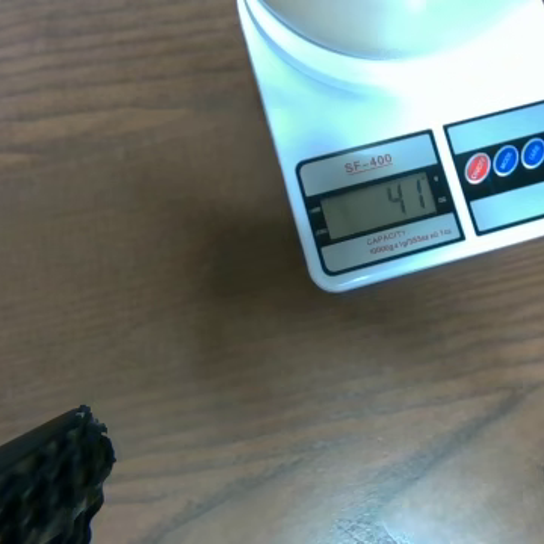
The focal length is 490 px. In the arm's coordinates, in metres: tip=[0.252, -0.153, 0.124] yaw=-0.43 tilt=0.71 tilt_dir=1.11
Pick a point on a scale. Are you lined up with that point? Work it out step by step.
Scale: at (442, 157)
Where the gripper would land if lowered vertically: (323, 420)
Offset right in the image ≈ 0.054 m
Offset up in the image ≈ 0.120 m
Image right, in the arm's axes = (cos(yaw), sin(yaw)) = (cos(-0.43), sin(-0.43)) = (0.909, -0.417)
Image up, in the arm's axes = (-sin(yaw), cos(yaw)) = (0.417, 0.909)
Move = offset right · image right + offset up · image up = 0.054 · (0.909, -0.417) + 0.120 · (0.417, 0.909) = (0.099, 0.087) m
New position = tip + move = (0.252, -0.153) + (0.099, 0.087) = (0.351, -0.066) m
Length of the move = √(0.099² + 0.087²) = 0.132 m
Lined up (within 0.02 m)? 0.132 ≥ 0.02, so no
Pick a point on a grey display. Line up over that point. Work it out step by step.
Grey display: at (367, 209)
Where the gripper would land if lowered vertically: (323, 420)
Offset right in the image ≈ 0.019 m
Offset up in the image ≈ 0.095 m
Image right, in the arm's axes = (cos(yaw), sin(yaw)) = (cos(-0.43), sin(-0.43)) = (0.909, -0.417)
Image up, in the arm's axes = (-sin(yaw), cos(yaw)) = (0.417, 0.909)
Move = offset right · image right + offset up · image up = 0.019 · (0.909, -0.417) + 0.095 · (0.417, 0.909) = (0.057, 0.078) m
New position = tip + move = (0.252, -0.153) + (0.057, 0.078) = (0.309, -0.075) m
Length of the move = √(0.057² + 0.078²) = 0.097 m
Lined up before moving (within 0.02 m)? 0.097 ≥ 0.02, so no
